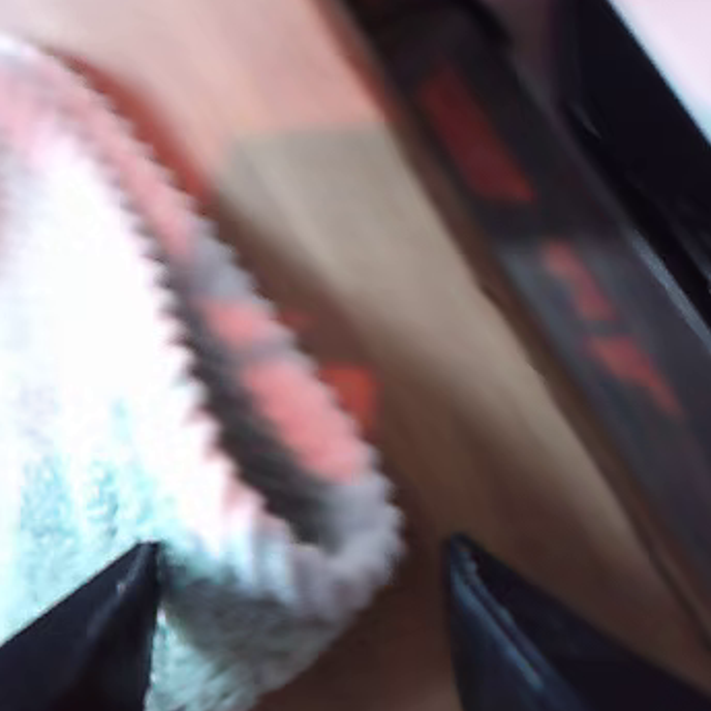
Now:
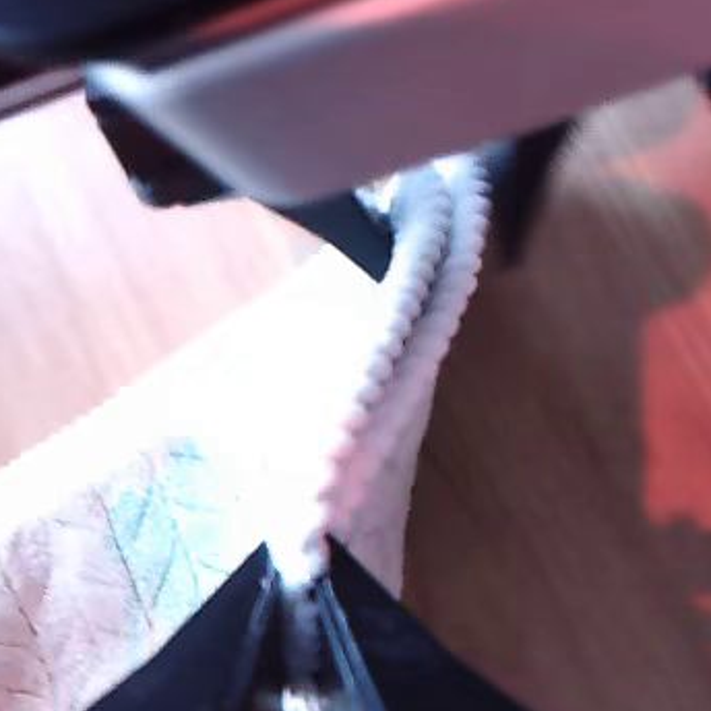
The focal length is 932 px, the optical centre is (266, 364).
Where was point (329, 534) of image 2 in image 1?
moved
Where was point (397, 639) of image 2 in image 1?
on the gripper
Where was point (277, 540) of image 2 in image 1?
moved
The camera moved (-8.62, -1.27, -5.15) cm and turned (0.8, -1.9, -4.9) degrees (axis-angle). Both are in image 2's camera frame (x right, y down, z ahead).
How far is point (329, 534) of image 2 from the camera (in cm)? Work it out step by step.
Match in image 1: it moved, so can't triangulate
Depth by eye ≈ 12.6 cm
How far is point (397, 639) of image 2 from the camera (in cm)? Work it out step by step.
Match in image 1: it moves with the camera, so can't triangulate
Depth by eye ≈ 9.9 cm
